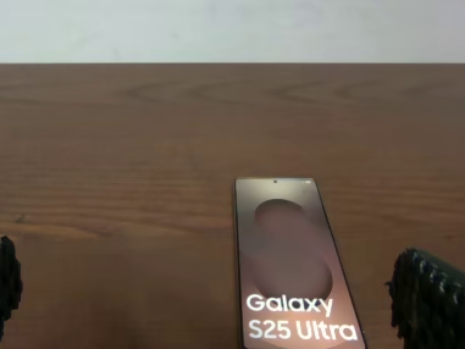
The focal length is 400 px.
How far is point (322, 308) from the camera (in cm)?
25.9
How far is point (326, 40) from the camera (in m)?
0.614
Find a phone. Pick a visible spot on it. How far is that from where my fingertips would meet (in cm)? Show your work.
Where the fingertips would meet: at (202, 270), depth ≈ 9.5 cm
Phone: at (297, 310), depth ≈ 25.7 cm
Forward = object depth - fingertip depth = 25.7 - 9.5 = 16.2 cm
Right of the fingertips ≈ 6.0 cm
Down from the fingertips ≈ 8.4 cm
Straight-line distance = √(forward² + right² + down²) = √(16.2² + 6.0² + 8.4²) = 19.2 cm
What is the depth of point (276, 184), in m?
0.363
